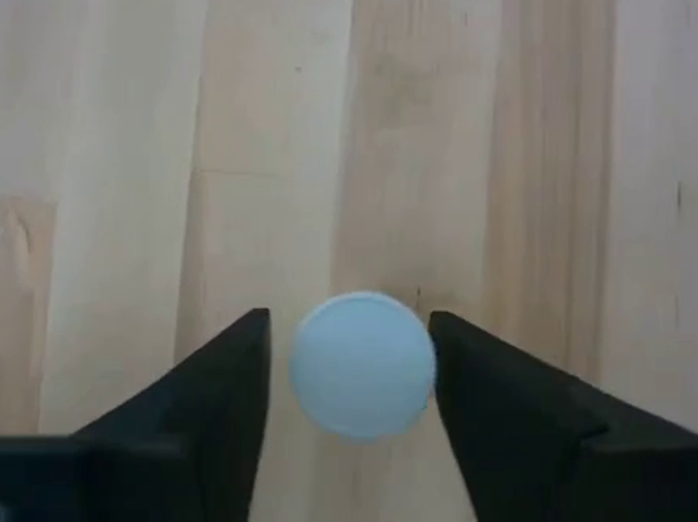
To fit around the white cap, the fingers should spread 27 mm.
